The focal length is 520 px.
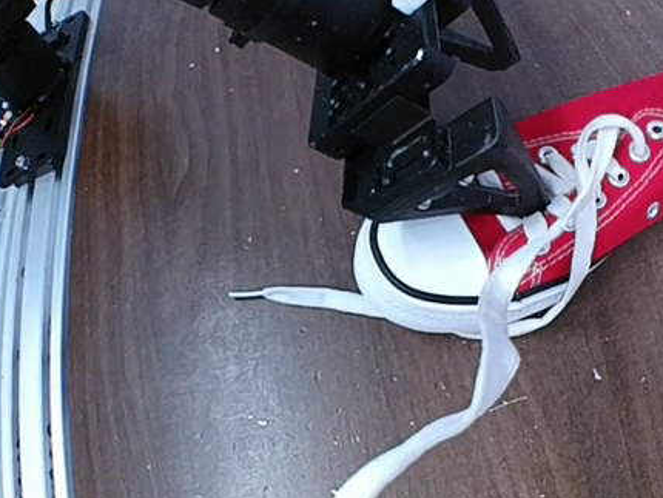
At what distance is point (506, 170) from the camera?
172 mm

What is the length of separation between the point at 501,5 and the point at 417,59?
21.8 centimetres

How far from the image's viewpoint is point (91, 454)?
0.858 feet

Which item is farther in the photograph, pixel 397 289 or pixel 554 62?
pixel 554 62

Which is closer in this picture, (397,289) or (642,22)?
(397,289)

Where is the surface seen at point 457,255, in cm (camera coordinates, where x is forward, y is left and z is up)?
(21.2, -5.2, -0.2)

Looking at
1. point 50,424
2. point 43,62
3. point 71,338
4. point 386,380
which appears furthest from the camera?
point 43,62

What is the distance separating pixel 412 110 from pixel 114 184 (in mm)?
245

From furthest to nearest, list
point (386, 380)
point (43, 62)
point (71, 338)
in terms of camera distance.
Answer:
point (43, 62) → point (71, 338) → point (386, 380)

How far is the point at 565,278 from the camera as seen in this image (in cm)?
20.8

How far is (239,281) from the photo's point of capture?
0.283 meters

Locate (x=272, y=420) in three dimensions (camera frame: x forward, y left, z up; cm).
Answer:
(24.6, 2.9, -8.3)

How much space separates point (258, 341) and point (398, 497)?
105 mm

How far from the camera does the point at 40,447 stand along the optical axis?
270 millimetres

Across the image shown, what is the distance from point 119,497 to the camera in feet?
0.811

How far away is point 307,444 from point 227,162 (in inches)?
6.99

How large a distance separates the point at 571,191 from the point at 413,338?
10.0cm

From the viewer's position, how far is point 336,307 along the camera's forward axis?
10.26 inches

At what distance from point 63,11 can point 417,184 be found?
0.502m

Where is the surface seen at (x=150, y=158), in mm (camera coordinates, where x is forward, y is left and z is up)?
(342, 124, 63)

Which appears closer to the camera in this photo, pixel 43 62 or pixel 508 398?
pixel 508 398

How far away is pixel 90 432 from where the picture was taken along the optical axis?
268mm

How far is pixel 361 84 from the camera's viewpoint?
0.178 m
